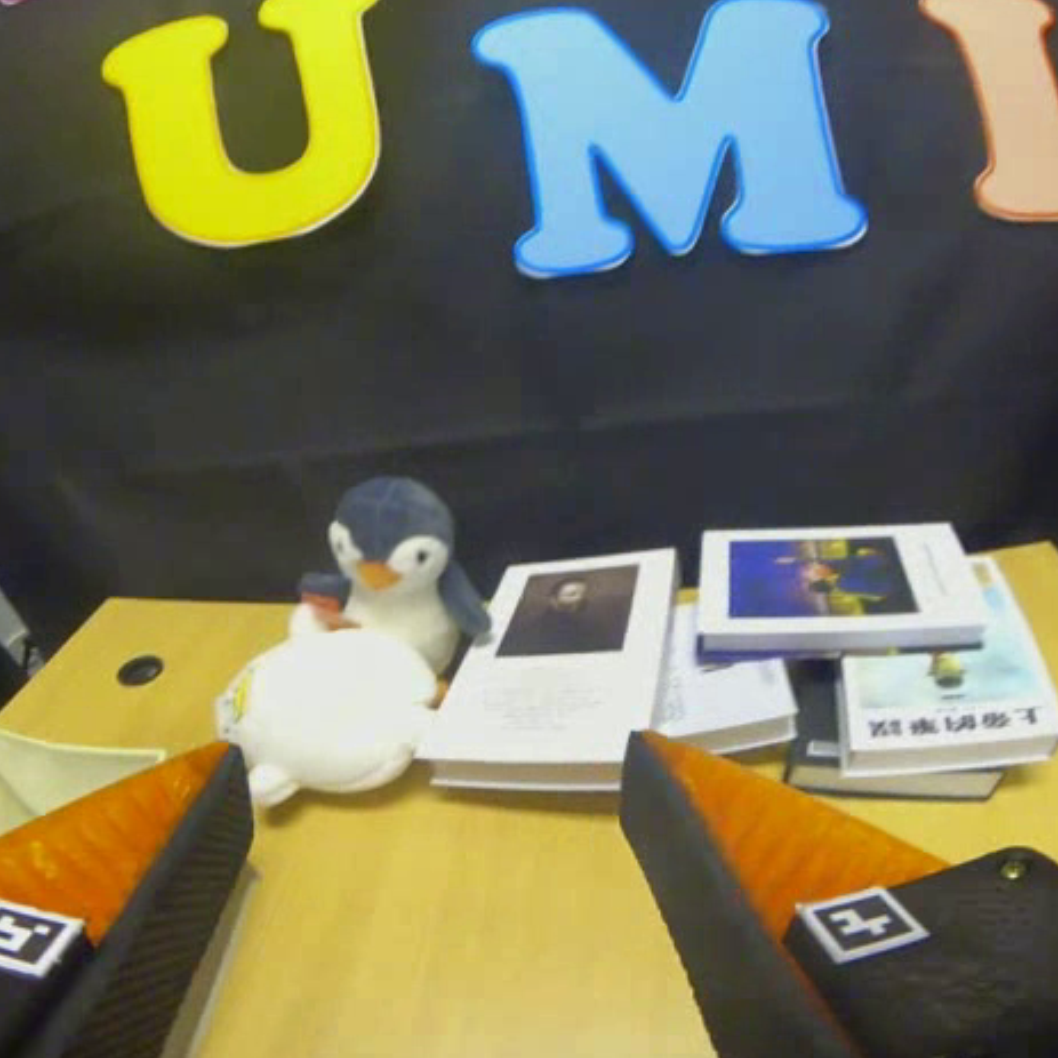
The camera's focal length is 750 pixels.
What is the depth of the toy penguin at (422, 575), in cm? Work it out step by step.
Real size: about 13.2 cm
Edges: (331, 549), (478, 592)
Apparent size = sqrt((478 - 331)^2 + (592 - 549)^2) = 153 px
Distance = focal length * real size / apparent size = 750 * 13.2 / 153 = 64.7 cm
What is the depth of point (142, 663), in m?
0.774
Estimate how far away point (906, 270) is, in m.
0.612
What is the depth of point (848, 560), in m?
0.558
